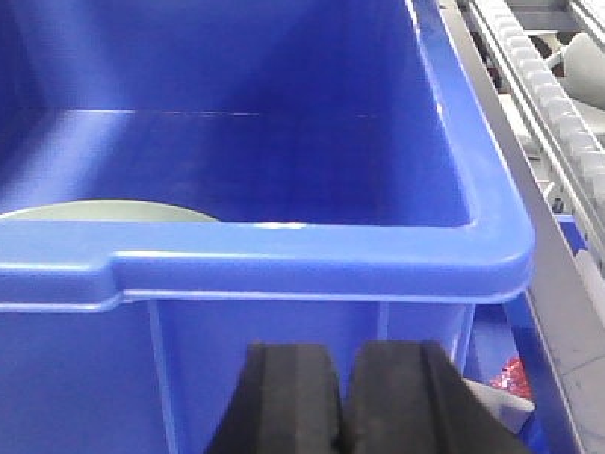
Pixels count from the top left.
pixel x=188, y=189 z-depth - 55.9 cm
blue bin pixel - x=247, y=320
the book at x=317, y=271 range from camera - not in frame
